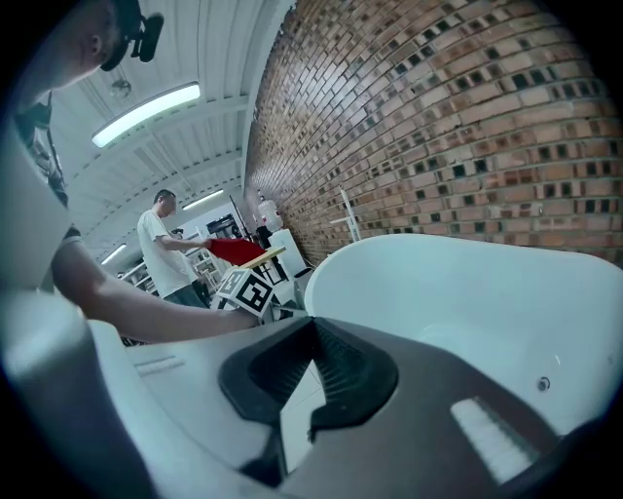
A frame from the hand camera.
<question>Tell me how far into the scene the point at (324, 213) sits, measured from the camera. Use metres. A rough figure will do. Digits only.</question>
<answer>1.31</answer>
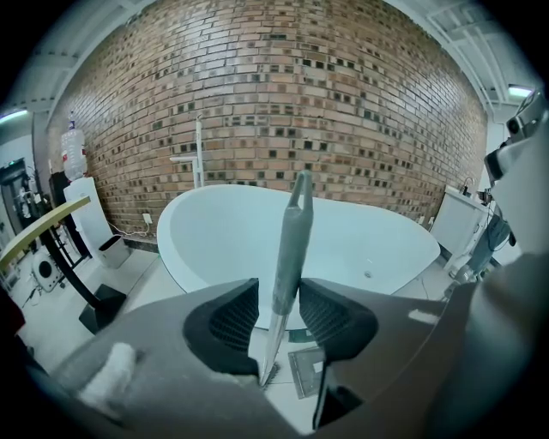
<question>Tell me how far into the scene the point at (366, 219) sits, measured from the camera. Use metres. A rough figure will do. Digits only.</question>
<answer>0.76</answer>
